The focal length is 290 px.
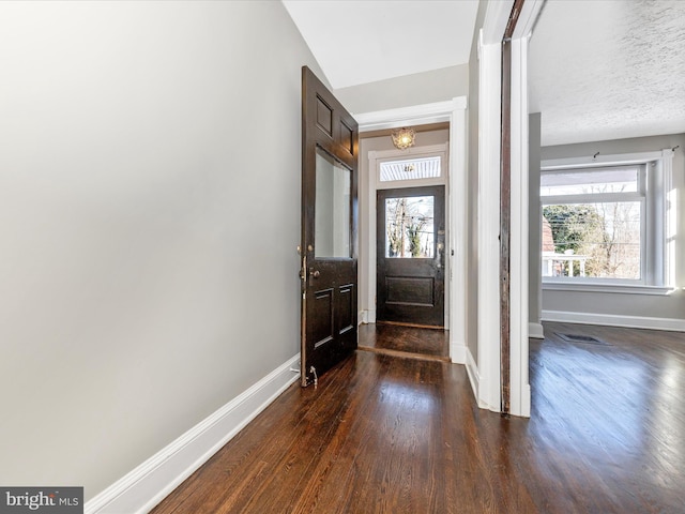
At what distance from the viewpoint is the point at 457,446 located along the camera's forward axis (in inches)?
55.2

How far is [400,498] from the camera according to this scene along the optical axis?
3.57ft

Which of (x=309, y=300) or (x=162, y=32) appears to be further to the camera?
(x=309, y=300)

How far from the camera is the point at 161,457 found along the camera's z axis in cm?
112

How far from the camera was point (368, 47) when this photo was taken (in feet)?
7.73

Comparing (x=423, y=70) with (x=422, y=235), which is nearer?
(x=423, y=70)

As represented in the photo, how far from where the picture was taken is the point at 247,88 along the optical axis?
64.1 inches

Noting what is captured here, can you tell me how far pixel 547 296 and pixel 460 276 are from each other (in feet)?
8.82

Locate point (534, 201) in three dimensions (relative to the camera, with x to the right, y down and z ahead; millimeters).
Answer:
(2419, -694, 3602)

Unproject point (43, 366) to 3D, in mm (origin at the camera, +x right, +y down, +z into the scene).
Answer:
(-848, 311, 811)

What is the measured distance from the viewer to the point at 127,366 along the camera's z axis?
102cm

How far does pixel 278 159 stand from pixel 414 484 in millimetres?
1906

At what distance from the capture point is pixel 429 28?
2150mm

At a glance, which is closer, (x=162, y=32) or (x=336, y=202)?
(x=162, y=32)

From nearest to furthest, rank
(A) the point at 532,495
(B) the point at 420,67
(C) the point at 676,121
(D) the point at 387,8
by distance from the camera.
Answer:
(A) the point at 532,495, (D) the point at 387,8, (B) the point at 420,67, (C) the point at 676,121

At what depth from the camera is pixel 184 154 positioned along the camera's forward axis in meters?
1.24

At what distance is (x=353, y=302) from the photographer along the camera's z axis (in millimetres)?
2754

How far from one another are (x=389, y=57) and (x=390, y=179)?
1.83 metres

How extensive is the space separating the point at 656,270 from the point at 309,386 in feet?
16.3

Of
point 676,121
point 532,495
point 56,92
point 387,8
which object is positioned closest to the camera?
point 56,92

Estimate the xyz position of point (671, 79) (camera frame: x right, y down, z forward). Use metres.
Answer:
(3.11, -1.67, 2.70)

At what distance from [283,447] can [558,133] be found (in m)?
4.87

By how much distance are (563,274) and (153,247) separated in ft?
17.2
